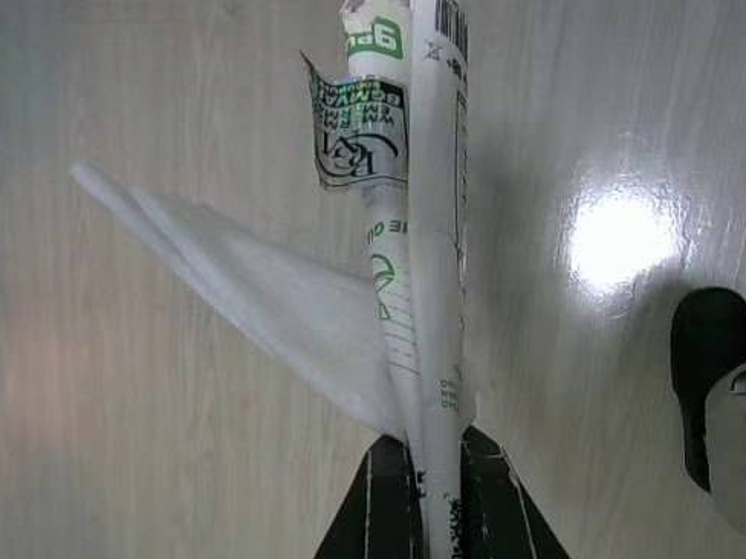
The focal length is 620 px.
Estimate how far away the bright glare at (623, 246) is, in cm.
56.2
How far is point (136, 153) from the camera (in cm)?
63.3
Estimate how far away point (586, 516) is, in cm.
61.0
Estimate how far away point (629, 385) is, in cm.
58.4
